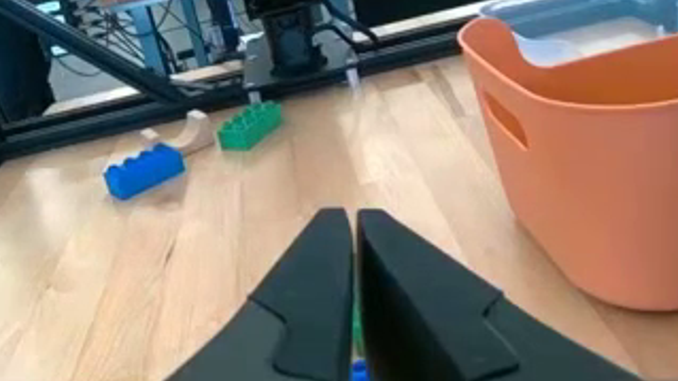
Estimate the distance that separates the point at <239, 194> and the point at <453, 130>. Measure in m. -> 0.183 metres.
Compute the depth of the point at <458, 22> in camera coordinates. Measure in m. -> 0.776 metres.
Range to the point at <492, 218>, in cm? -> 44.1 centimetres.
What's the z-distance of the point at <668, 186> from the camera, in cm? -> 29.3 centimetres.
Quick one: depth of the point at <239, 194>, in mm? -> 543 millimetres.
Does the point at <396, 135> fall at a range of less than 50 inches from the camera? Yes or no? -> Yes.
